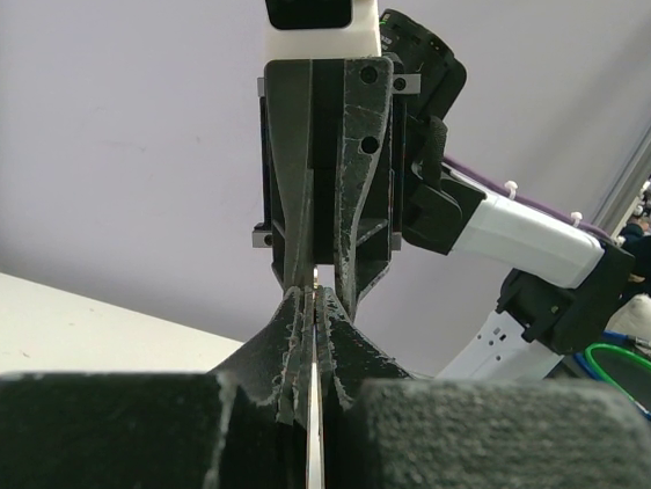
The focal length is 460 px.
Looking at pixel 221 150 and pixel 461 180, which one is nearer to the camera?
pixel 461 180

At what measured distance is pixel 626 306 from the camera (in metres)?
1.593

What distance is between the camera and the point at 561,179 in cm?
71.4

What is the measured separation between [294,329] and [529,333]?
1.427ft

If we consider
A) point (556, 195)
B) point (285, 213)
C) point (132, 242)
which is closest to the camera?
point (285, 213)

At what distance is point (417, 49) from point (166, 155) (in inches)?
22.03

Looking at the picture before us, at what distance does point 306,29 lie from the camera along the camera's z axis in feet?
0.735

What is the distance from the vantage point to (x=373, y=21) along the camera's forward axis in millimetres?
218

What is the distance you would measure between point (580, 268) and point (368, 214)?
0.977ft

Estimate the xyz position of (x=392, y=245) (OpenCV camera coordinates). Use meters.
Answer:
(0.034, 0.000, 0.232)

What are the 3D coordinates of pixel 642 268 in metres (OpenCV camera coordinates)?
(1.236, 0.093, 1.784)

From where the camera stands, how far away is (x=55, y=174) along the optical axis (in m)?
0.763

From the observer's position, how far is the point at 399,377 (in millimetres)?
76

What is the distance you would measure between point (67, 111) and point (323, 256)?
2.226 feet

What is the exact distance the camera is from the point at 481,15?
62.3 cm

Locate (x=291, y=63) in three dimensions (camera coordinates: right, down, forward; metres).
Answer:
(-0.015, -0.082, 0.204)

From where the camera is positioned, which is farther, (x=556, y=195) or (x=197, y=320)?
(x=197, y=320)

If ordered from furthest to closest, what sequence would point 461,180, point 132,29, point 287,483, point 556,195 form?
1. point 556,195
2. point 132,29
3. point 461,180
4. point 287,483

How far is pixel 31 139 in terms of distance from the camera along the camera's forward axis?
0.739 metres

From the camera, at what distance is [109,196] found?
0.774 metres

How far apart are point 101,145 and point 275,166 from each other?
65.7 centimetres

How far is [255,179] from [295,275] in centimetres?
59.7
